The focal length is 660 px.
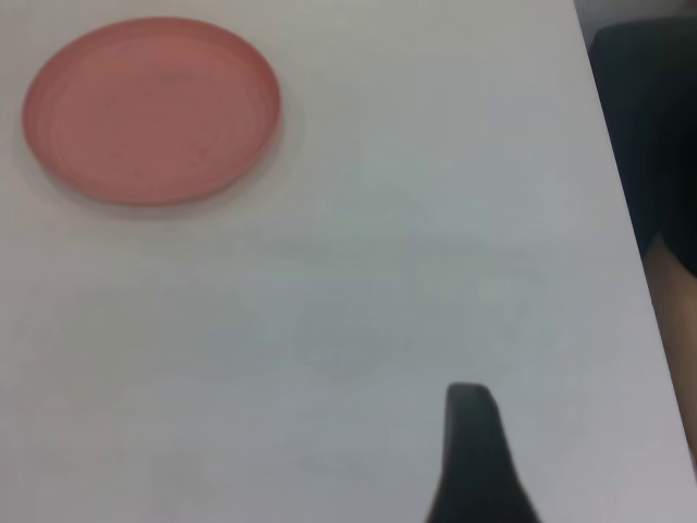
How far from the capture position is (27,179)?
1.703 ft

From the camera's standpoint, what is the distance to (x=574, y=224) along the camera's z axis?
1.724ft

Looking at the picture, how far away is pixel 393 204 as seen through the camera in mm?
526

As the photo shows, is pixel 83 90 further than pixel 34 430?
Yes

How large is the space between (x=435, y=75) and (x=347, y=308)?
0.823 ft

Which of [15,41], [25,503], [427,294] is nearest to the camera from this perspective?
[25,503]

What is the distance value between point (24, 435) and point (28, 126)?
0.247 m

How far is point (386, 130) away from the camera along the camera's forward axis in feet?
1.853

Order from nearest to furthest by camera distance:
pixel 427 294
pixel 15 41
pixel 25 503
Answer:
pixel 25 503 < pixel 427 294 < pixel 15 41

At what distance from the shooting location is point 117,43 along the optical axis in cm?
58.4

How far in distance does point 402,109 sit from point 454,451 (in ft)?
1.664

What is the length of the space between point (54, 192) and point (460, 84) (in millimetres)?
353

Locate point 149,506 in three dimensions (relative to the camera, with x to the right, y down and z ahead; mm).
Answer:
(-116, 144, 404)

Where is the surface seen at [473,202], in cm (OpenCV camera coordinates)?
(10.5, -5.2, 53.1)

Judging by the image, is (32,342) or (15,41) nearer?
(32,342)

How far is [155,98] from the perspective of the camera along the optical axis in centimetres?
56.0

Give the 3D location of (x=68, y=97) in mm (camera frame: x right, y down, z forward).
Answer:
(-227, -141, 553)

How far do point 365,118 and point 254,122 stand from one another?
9.5 centimetres

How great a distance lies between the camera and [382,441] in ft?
1.410

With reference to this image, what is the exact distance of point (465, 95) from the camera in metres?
0.590

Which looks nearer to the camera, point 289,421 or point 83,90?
point 289,421

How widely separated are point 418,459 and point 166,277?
0.719ft

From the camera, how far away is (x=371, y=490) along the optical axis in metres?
0.414
